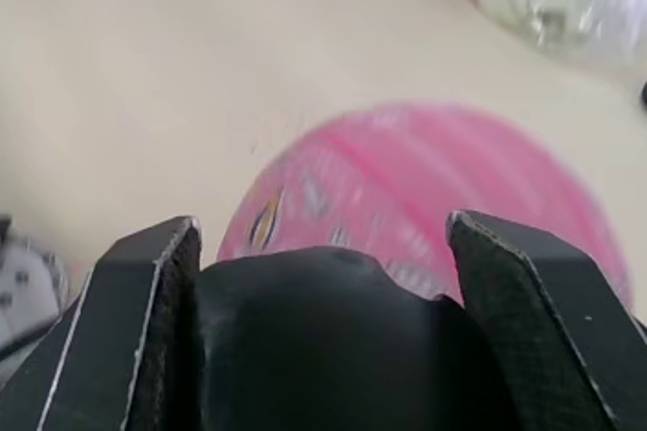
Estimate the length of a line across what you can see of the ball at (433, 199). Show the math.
Real span ≈ 14.3 cm
Edge pixels: (260, 173), (610, 226)
Span in pixels = sqrt((610 - 260)^2 + (226 - 173)^2) = 354 px
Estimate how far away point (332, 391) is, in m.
0.071
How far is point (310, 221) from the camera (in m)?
0.274
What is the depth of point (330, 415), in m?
0.070
